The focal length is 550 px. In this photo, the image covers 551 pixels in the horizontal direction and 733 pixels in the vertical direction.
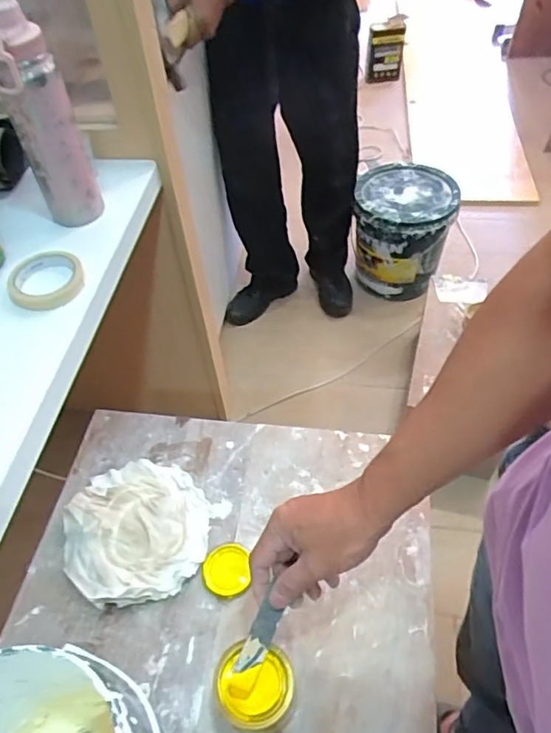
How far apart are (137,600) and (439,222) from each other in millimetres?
1361

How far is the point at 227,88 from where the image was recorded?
3.996 ft

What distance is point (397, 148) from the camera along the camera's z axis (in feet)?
8.229

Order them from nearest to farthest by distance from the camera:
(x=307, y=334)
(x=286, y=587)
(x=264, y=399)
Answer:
1. (x=286, y=587)
2. (x=264, y=399)
3. (x=307, y=334)

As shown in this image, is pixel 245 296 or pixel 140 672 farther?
pixel 245 296

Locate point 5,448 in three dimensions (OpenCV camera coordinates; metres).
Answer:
(-0.352, 0.107, 0.704)

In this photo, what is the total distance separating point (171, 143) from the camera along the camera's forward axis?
3.764 feet

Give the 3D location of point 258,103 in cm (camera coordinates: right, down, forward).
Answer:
(-4.0, -63.2, 131.5)

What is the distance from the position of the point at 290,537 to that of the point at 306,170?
127.9 centimetres

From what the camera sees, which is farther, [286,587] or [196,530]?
[196,530]

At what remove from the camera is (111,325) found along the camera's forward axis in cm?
120.4

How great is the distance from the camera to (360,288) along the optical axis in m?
1.843

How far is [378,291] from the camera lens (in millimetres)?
1828

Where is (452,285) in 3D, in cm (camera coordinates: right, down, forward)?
(48.3, -22.2, 150.5)

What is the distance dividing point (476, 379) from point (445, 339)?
1.054 meters

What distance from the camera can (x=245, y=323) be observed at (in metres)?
1.820

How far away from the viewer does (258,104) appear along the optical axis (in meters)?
1.320

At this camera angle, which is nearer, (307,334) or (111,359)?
(111,359)

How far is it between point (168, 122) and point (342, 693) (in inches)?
39.52

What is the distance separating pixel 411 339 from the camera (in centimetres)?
170.6

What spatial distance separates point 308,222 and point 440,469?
4.339 ft

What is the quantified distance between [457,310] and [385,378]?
1.045 feet

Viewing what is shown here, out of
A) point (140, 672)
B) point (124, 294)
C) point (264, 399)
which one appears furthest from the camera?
point (264, 399)
